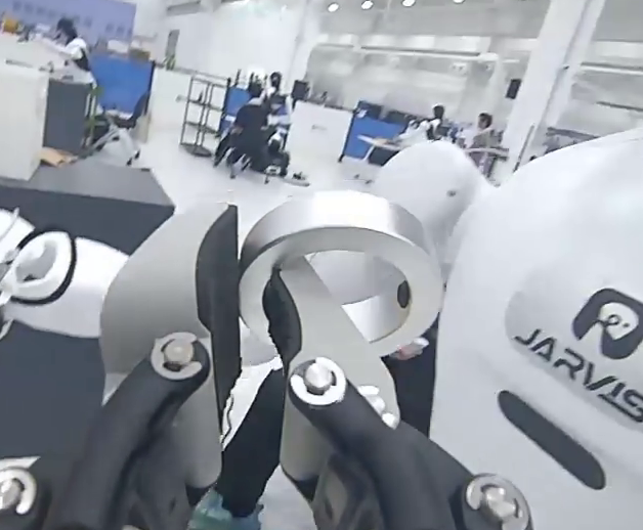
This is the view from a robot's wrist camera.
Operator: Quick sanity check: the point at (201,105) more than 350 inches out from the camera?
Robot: No.
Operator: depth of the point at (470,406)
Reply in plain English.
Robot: About 13.3 inches from the camera.
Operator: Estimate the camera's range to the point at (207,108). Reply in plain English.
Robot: Estimated at 230.5 inches.
